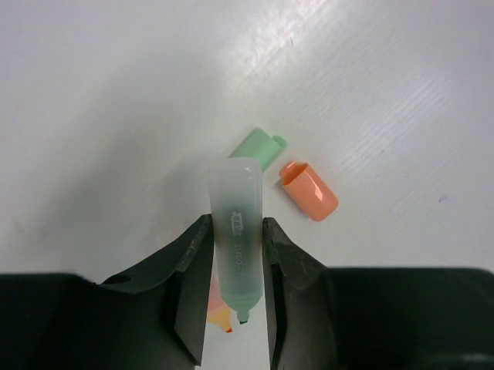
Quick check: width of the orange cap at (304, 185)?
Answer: About 2.3 cm
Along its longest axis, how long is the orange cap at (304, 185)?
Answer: About 4.6 cm
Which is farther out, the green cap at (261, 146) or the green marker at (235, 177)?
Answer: The green cap
